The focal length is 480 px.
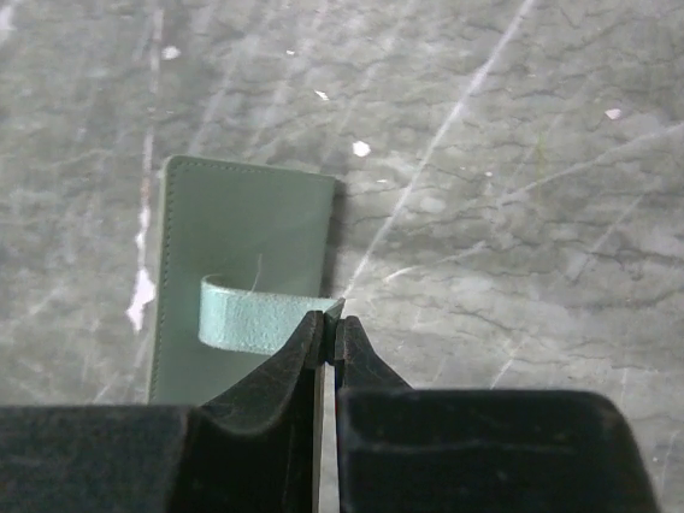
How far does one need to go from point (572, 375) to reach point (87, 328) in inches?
10.46

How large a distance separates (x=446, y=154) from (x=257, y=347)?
10.7cm

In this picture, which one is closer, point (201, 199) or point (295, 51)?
point (201, 199)

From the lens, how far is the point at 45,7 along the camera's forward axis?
26.5 centimetres

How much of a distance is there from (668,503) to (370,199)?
17.0cm

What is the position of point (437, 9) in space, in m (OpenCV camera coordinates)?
(0.038, -0.098, 0.188)

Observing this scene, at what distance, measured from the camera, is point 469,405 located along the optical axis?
0.033 meters

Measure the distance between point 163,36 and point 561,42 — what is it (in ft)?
0.606

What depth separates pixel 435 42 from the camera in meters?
0.190

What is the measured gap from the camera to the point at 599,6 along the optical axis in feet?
0.548

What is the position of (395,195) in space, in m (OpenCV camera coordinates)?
(0.023, -0.026, 0.204)

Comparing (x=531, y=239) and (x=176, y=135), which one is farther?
(x=176, y=135)

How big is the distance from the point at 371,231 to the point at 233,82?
0.321ft

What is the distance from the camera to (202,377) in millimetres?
180

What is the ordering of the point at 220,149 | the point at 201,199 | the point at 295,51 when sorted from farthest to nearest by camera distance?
1. the point at 220,149
2. the point at 295,51
3. the point at 201,199

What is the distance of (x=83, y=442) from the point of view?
1.25 inches

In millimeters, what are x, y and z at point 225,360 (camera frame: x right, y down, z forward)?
(-45, 40, 182)

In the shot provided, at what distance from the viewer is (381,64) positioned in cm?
19.9

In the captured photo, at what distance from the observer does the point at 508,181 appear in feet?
0.610

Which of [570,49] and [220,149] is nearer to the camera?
[570,49]

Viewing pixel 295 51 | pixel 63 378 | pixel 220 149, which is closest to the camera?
pixel 295 51

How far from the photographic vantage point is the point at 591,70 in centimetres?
17.0

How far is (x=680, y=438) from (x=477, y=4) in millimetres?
184
